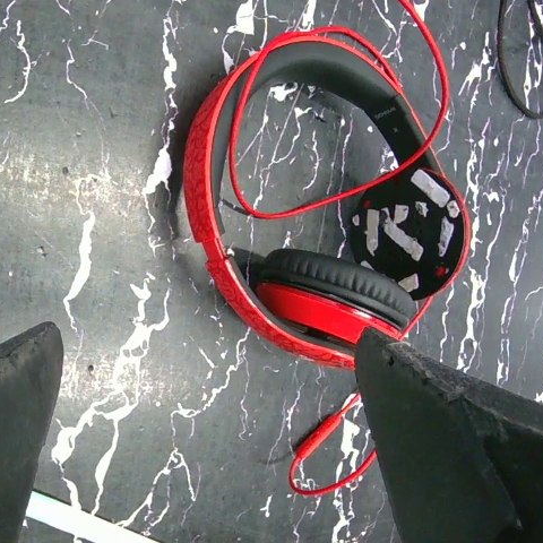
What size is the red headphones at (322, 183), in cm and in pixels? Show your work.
Physical size ~ 18.9 cm
Edge pixels: (298, 33), (352, 367)
Apparent size = sqrt((352 - 298)**2 + (367 - 33)**2) = 338 px
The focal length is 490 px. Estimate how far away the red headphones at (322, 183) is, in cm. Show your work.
Distance from the camera = focal length * physical size / apparent size = 490 * 18.9 / 338 = 27.4 cm
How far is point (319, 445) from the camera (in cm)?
36.8
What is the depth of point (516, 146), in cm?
44.5
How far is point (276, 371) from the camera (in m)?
0.339
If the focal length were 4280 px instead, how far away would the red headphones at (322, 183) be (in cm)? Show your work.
Distance from the camera = focal length * physical size / apparent size = 4280 * 18.9 / 338 = 239.3 cm
